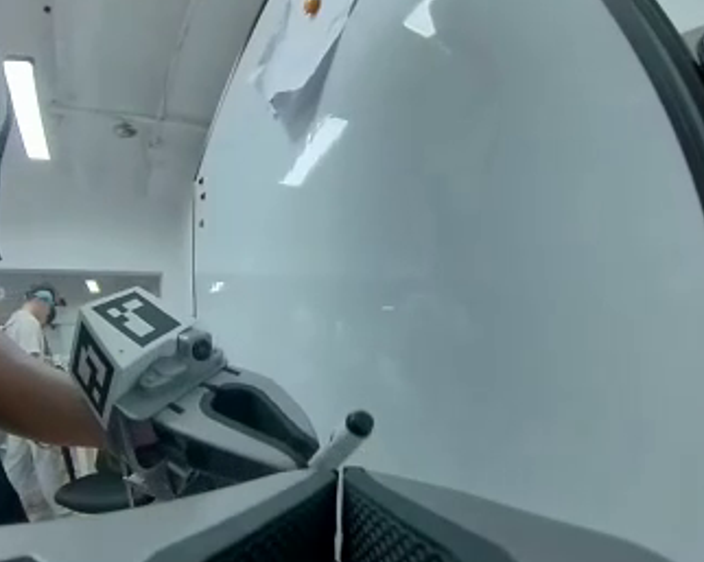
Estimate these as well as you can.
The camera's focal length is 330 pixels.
| sensor-to-board at (525, 191) distance | 0.150 m |
| deeper object, the surface at (519, 237) vs the surface at (143, 427) | The surface at (143, 427) |
| 3D distance between the board at (525, 191) and the surface at (608, 473) | 0.134 m |
| closer to viewer the surface at (178, 246) vs the surface at (608, 473) | The surface at (608, 473) |
| closer one (the surface at (88, 219), the surface at (401, 14)) | The surface at (401, 14) |
| distance from camera to the surface at (350, 302) | 0.274 m |
| measured distance the surface at (143, 427) to the surface at (178, 246) | 3.970 m |
| d(the surface at (88, 219), the surface at (519, 237)) | 4.292 m |
